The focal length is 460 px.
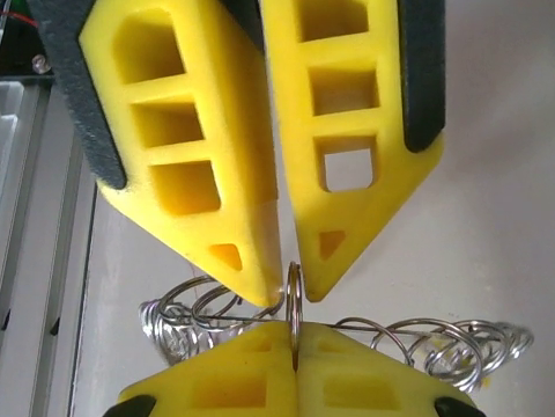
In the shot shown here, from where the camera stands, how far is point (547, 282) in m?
0.29

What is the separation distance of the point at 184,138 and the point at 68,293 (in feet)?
0.78

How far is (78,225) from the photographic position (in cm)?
30.0

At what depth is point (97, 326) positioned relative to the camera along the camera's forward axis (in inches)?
10.89

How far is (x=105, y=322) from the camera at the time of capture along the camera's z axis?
277 mm

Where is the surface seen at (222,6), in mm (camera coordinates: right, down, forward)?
(-10, -37, 82)

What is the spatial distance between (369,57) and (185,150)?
3.3cm

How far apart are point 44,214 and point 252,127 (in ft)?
0.84

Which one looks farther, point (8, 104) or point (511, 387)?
point (8, 104)

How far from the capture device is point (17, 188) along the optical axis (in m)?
0.31

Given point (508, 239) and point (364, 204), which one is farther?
point (508, 239)

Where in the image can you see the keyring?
[295,299]

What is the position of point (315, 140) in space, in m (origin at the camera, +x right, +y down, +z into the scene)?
(0.006, -0.011, 0.073)

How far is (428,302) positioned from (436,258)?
3.0cm

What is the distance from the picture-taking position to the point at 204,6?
7.0 centimetres

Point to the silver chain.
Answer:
(430,345)

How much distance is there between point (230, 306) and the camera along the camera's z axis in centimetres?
27.7

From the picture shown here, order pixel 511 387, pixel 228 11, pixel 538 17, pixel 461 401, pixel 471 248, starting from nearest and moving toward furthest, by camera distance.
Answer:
1. pixel 461 401
2. pixel 228 11
3. pixel 511 387
4. pixel 471 248
5. pixel 538 17

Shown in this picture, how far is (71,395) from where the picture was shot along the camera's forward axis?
26.3 centimetres
